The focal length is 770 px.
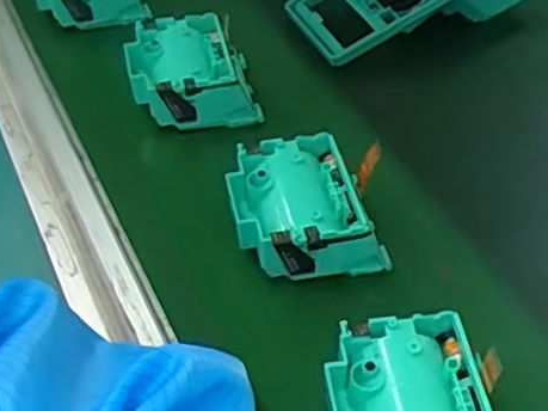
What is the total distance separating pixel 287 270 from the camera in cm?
39.9

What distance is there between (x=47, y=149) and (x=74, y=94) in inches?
4.93

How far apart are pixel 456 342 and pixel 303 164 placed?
0.432 ft

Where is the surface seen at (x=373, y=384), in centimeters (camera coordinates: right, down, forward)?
(4.3, 7.7, 33.1)

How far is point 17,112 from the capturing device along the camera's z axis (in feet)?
1.701

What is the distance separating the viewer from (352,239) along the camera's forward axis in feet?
1.264

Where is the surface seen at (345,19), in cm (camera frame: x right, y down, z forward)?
(5.2, -13.4, 55.4)

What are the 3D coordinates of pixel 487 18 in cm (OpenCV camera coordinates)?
(16.1, -14.1, 57.9)

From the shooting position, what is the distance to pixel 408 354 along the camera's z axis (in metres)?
0.334

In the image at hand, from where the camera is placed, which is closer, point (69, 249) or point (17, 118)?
point (69, 249)

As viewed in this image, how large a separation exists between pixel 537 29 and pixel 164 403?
43.2cm

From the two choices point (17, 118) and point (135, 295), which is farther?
point (17, 118)

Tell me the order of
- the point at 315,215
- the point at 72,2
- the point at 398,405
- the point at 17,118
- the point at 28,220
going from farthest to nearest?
the point at 72,2, the point at 17,118, the point at 28,220, the point at 315,215, the point at 398,405

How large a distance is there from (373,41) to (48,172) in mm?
243

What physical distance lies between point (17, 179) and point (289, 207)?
0.185 metres

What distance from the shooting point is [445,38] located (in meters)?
0.566

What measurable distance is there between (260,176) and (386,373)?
135 mm

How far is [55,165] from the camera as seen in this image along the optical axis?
0.480m

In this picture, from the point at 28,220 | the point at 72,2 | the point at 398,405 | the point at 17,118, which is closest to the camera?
the point at 398,405

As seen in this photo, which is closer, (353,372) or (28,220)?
(353,372)

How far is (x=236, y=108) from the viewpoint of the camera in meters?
0.487

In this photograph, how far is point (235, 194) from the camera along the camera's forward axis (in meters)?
0.421

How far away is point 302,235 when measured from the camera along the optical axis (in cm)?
38.3
